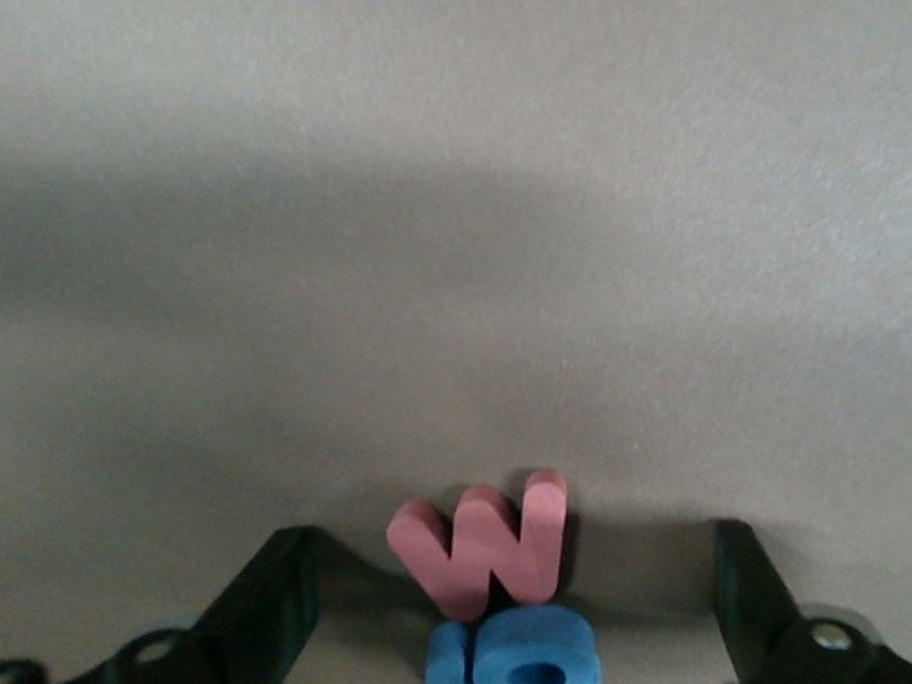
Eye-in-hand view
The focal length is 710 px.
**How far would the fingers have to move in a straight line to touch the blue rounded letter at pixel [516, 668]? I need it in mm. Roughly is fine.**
About 30 mm straight-line.

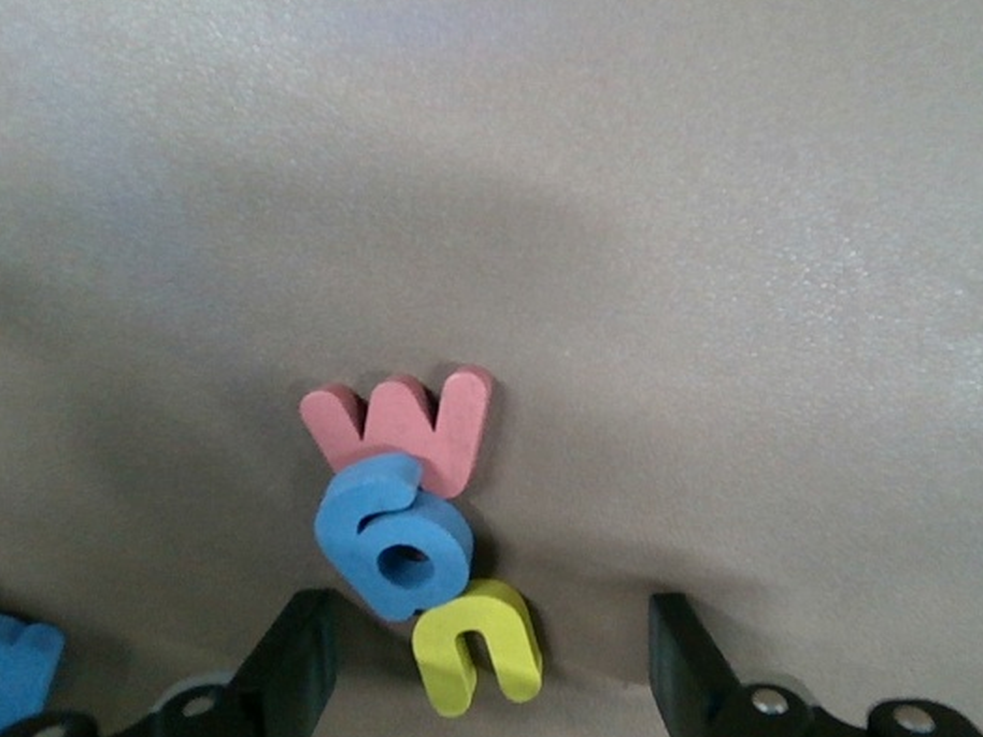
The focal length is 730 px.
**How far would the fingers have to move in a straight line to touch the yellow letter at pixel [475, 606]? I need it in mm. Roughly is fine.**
About 24 mm straight-line.

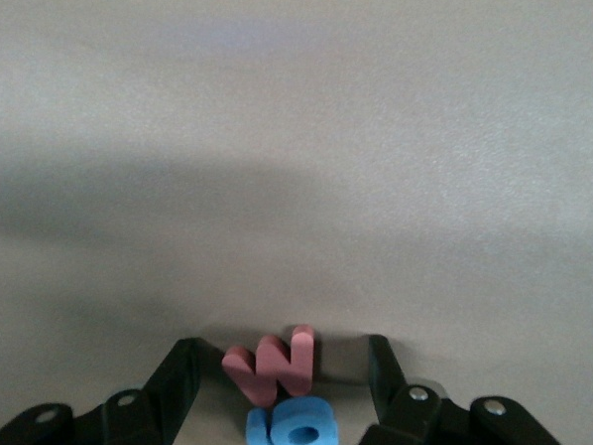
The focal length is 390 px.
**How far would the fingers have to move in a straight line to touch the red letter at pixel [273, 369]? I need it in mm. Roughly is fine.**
About 19 mm straight-line.

